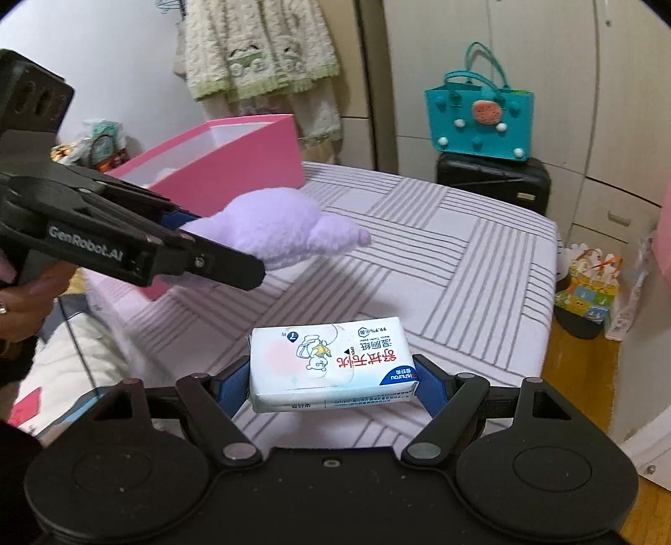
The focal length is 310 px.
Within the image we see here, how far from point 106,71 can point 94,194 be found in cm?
150.5

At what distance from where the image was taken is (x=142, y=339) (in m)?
0.259

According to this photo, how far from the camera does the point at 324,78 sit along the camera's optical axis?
1053mm

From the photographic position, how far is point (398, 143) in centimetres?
105.5

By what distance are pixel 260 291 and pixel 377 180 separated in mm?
254

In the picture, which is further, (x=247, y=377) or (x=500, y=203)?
(x=500, y=203)

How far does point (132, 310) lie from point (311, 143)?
3.671 feet

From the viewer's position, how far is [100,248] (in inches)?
3.68

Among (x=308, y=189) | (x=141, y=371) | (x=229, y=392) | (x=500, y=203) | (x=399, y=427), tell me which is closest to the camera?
(x=229, y=392)

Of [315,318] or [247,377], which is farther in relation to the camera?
[315,318]

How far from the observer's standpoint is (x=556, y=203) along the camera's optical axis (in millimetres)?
849

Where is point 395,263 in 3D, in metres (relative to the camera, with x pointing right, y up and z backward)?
(0.062, 0.026, -0.293)

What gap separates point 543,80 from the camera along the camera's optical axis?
0.612 m

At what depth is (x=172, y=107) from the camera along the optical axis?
3.995 ft

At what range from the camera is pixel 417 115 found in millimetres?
937

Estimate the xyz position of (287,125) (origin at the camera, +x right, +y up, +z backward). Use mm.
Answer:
(-58, 220, -374)

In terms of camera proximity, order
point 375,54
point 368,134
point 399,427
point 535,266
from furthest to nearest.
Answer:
point 368,134
point 375,54
point 535,266
point 399,427

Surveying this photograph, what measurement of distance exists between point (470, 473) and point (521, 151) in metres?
0.916

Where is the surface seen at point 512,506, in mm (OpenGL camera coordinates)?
(30, -35, -35)

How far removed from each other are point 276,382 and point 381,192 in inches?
13.34

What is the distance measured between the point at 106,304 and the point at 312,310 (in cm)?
25.9

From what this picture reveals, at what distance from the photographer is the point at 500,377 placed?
192 mm

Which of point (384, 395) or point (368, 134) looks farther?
point (368, 134)
